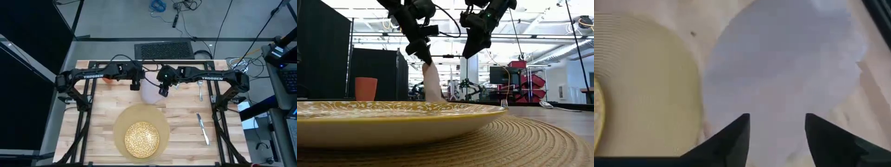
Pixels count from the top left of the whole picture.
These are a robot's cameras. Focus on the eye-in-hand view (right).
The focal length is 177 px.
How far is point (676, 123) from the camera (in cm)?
26.9
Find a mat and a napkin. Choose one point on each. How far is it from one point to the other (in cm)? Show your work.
Mat: at (640, 83), depth ≈ 28.5 cm
Napkin: at (775, 72), depth ≈ 28.9 cm
Offset in the image plane ≈ 22.1 cm
Depth offset = 28.9 − 28.5 = 0.4 cm
Total distance = √(offset in the image plane² + depth offset²) = √(22.1² + 0.4²) = 22.1 cm
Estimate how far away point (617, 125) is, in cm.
26.8
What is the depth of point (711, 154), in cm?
5.8
